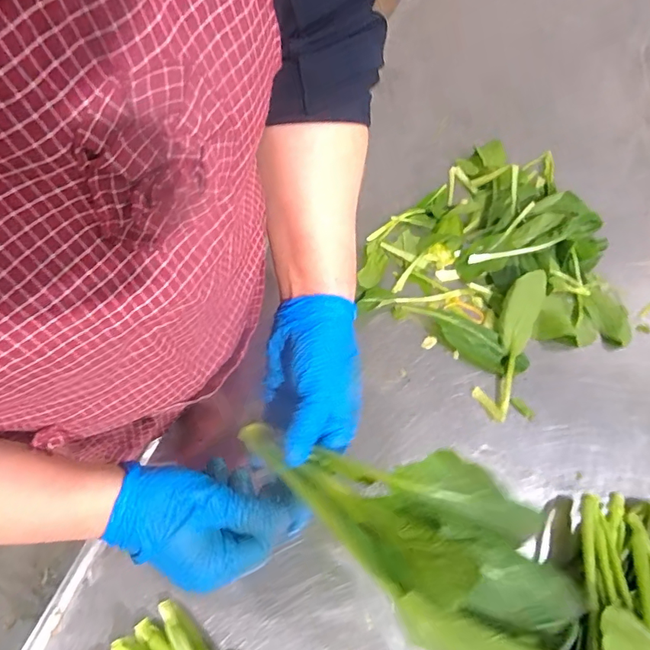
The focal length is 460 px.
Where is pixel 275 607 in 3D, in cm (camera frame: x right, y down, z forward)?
(-4.8, 24.4, 41.6)

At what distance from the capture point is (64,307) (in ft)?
0.578

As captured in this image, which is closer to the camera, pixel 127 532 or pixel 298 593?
pixel 127 532

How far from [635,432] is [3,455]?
55.1 cm

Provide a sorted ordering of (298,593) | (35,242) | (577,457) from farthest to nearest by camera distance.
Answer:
(577,457) → (298,593) → (35,242)

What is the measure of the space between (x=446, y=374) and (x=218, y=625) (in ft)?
1.061

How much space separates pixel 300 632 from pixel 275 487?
0.464ft

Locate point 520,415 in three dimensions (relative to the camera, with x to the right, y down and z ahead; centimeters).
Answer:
(18.8, 8.7, 50.7)

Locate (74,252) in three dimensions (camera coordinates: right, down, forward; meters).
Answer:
(-0.104, -0.030, 0.173)

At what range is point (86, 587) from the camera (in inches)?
15.67

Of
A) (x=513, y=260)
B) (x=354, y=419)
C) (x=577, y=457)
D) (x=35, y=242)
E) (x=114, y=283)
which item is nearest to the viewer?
(x=35, y=242)

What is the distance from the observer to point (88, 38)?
13.3cm

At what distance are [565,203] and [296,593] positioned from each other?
1.724ft

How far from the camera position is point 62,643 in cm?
37.7

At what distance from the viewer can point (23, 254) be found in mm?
158

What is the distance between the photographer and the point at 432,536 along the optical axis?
0.293 metres

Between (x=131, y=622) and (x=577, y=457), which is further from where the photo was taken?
(x=577, y=457)

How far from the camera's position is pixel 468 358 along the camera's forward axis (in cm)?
53.0

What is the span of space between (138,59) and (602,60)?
39.23 inches

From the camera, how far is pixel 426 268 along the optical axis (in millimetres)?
580

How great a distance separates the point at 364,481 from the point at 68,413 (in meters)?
0.196

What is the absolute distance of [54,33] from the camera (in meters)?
0.125

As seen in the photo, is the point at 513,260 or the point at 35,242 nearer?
the point at 35,242
